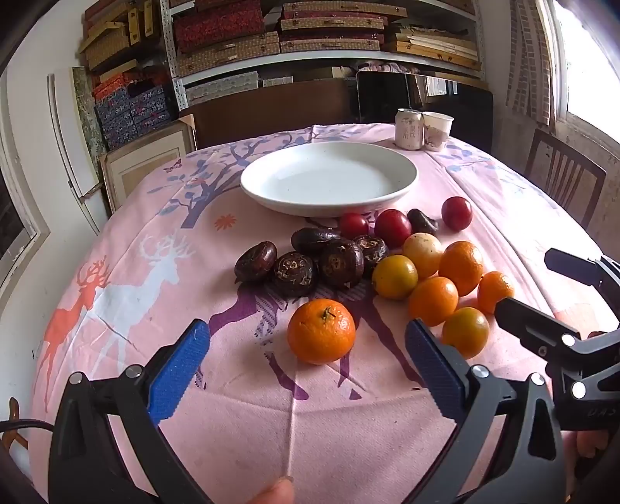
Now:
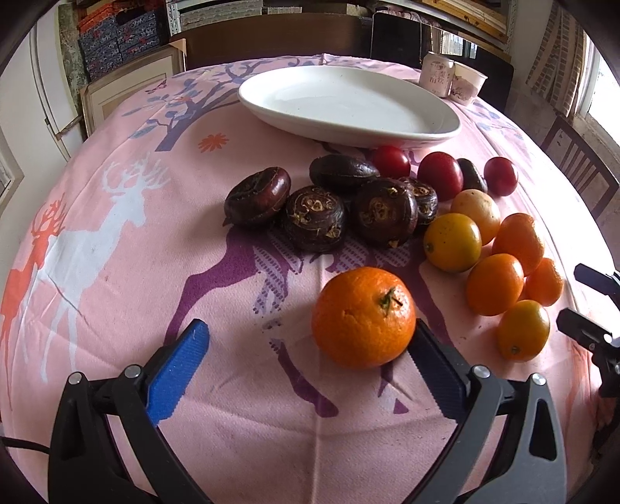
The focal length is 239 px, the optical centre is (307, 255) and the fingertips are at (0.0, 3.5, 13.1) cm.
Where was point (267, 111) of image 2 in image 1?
[261, 198]
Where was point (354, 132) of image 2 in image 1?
[323, 208]
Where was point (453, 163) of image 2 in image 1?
[400, 216]
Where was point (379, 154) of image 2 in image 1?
[343, 221]
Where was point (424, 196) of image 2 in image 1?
[373, 247]
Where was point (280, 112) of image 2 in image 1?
[271, 199]
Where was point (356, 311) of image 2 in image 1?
[306, 322]
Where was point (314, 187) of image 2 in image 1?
[293, 252]
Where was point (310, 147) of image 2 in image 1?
[297, 221]
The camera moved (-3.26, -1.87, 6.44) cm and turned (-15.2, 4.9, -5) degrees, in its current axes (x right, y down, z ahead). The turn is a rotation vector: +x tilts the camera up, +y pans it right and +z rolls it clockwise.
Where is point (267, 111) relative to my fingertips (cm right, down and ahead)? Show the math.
In image 1: (261, 198)
Lens distortion: too large to triangulate
Estimated depth ≈ 16.5 cm
Right of the camera ≈ -3.2 cm
Down from the camera ≈ -11.5 cm
Offset = (right, down, depth) - fingertips = (-3.2, -11.5, 16.5) - (0.0, 3.5, 13.1) = (-3.2, -15.0, 3.4) cm
Would closing now pinch that exact spot? no
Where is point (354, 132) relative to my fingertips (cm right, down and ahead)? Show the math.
In image 1: (323, 208)
Lens distortion: too large to triangulate
Estimated depth ≈ 15.2 cm
Right of the camera ≈ 3.4 cm
Down from the camera ≈ -8.7 cm
Offset = (right, down, depth) - fingertips = (3.4, -8.7, 15.2) - (0.0, 3.5, 13.1) = (3.4, -12.2, 2.1) cm
Would closing now pinch that exact spot? no
